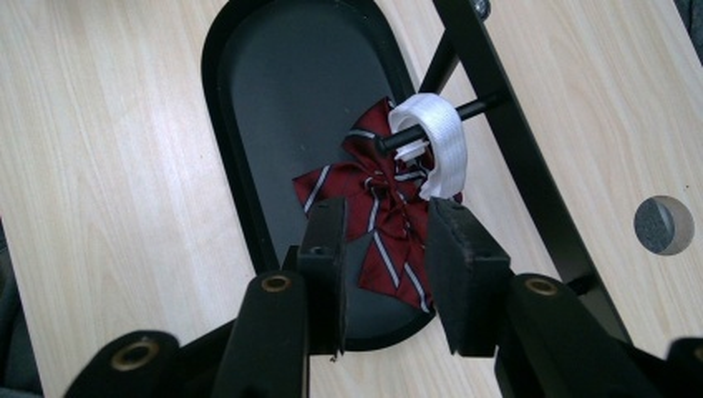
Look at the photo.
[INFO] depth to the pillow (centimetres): not in view
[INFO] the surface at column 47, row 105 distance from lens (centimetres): 30.5
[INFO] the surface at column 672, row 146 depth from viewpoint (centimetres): 30.1
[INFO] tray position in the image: column 272, row 100
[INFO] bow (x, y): column 332, row 181
